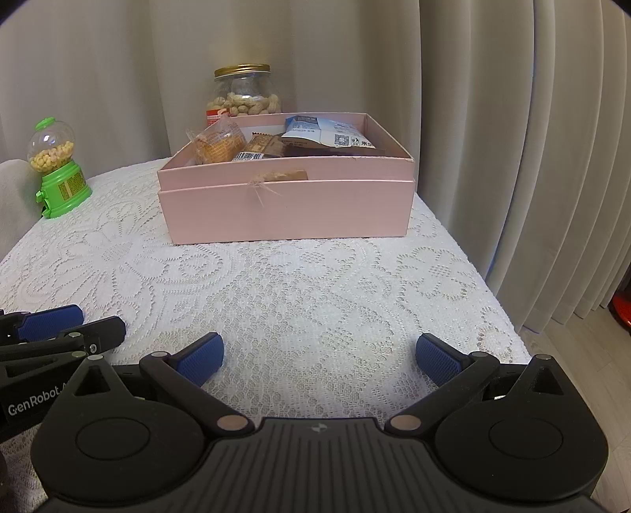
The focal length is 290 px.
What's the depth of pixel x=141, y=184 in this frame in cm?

34.8 centimetres

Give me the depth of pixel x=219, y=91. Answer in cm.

38.1 centimetres

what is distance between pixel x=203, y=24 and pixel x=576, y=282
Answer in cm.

98.2 centimetres

